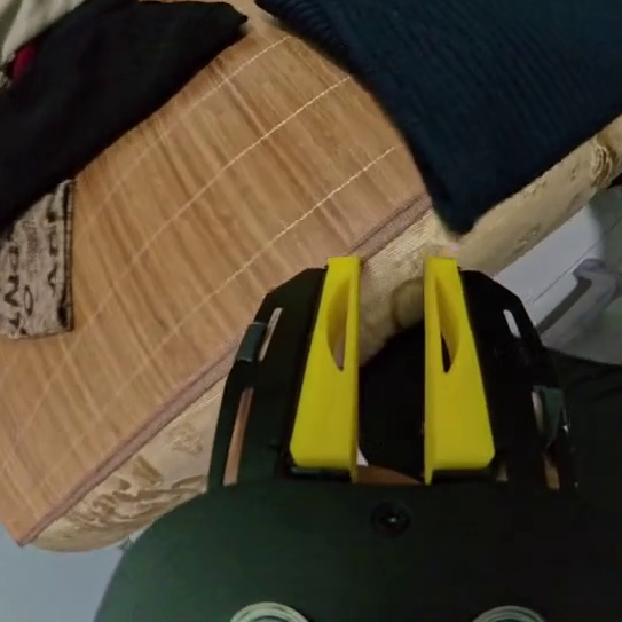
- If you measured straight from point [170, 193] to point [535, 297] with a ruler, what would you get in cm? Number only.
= 91.5
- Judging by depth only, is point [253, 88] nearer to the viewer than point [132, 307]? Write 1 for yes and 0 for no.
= 1
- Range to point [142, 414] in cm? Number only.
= 30.8
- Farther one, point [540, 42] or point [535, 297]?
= point [535, 297]
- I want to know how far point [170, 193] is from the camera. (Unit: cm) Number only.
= 27.5
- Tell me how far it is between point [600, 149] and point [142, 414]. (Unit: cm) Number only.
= 51.9
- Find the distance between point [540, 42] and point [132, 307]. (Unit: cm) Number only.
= 43.7
